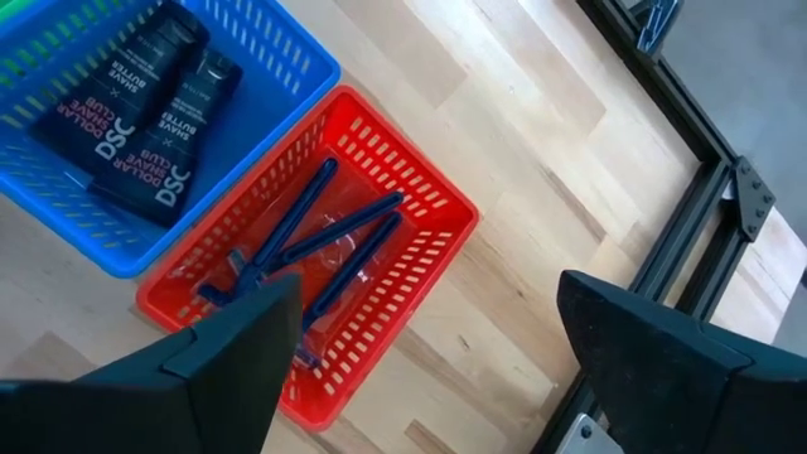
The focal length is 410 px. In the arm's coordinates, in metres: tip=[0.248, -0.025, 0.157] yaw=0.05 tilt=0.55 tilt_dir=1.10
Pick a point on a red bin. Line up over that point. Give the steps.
Red bin: at (377, 303)
Spot straight below the gripper: (345, 282)
Offset right in the picture: about 0.018 m
Offset up in the picture: about -0.013 m
Picture right, in the arm's axes = (cos(yaw), sin(yaw)) = (cos(0.05), sin(0.05)) = (0.999, 0.050)
Picture up, in the arm's axes = (-sin(yaw), cos(yaw)) = (-0.050, 0.999)
Move = offset right * picture right + offset up * picture up = 0.018 * (0.999, 0.050) + (-0.013) * (-0.050, 0.999) = (0.019, -0.012) m
New position = tip + move = (0.248, -0.025) + (0.019, -0.012) = (0.267, -0.037) m
Length of the move = sqrt(0.019^2 + (-0.012)^2) = 0.022 m
Lined up before moving (within 0.02 m)? 0.022 >= 0.02, so no
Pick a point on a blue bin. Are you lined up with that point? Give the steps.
Blue bin: at (259, 116)
Spot straight below the gripper: (345, 282)
Offset right in the picture: about -0.058 m
Offset up in the picture: about 0.104 m
Picture right, in the arm's axes = (cos(yaw), sin(yaw)) = (cos(0.05), sin(0.05)) = (0.999, 0.050)
Picture up, in the arm's axes = (-sin(yaw), cos(yaw)) = (-0.050, 0.999)
Move = offset right * picture right + offset up * picture up = -0.058 * (0.999, 0.050) + 0.104 * (-0.050, 0.999) = (-0.063, 0.101) m
New position = tip + move = (0.248, -0.025) + (-0.063, 0.101) = (0.185, 0.076) m
Length of the move = sqrt((-0.063)^2 + 0.101^2) = 0.119 m
Lined up (within 0.02 m)? 0.119 >= 0.02, so no
